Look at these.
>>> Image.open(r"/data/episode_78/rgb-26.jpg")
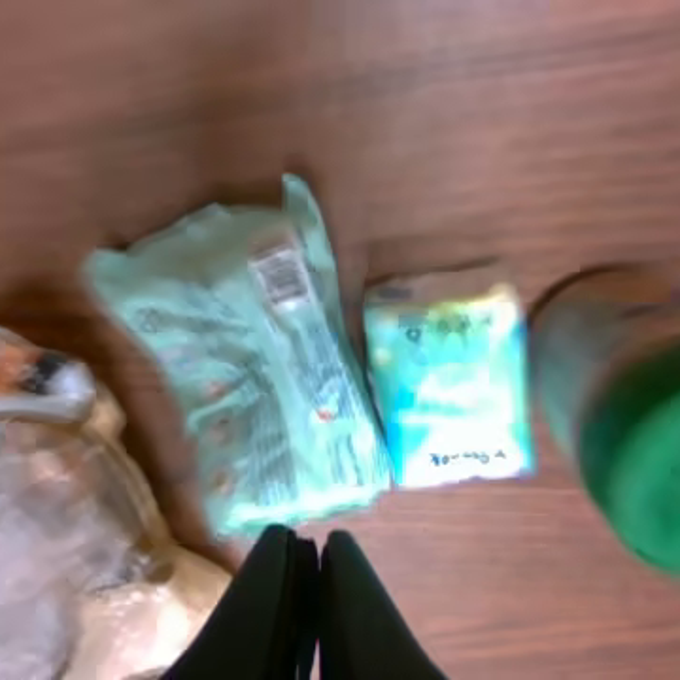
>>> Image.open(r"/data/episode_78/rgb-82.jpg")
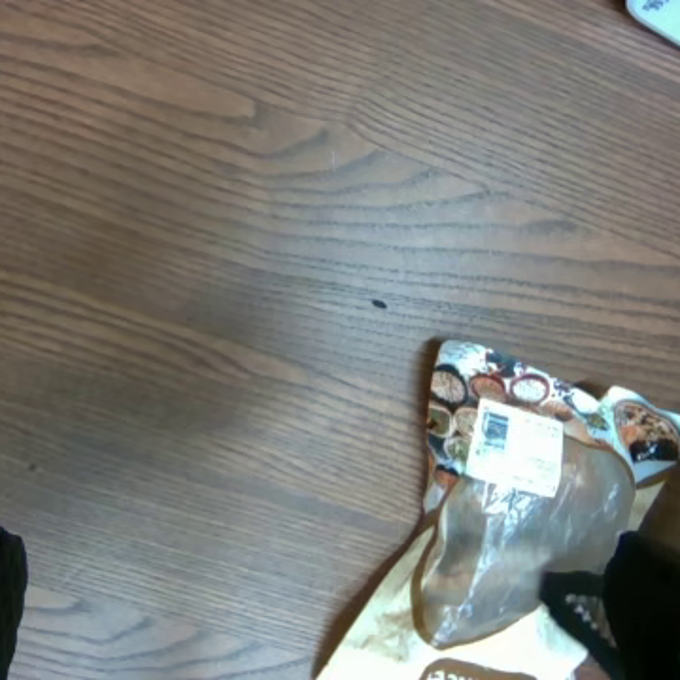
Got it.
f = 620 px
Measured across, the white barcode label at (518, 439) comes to 5.6 cm.
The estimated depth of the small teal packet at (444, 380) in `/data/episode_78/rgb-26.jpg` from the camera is 20.9 cm.
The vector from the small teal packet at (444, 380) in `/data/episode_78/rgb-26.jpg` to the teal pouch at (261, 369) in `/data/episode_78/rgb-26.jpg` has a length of 6.3 cm.
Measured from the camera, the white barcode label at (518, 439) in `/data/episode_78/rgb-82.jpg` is 34.6 cm away.
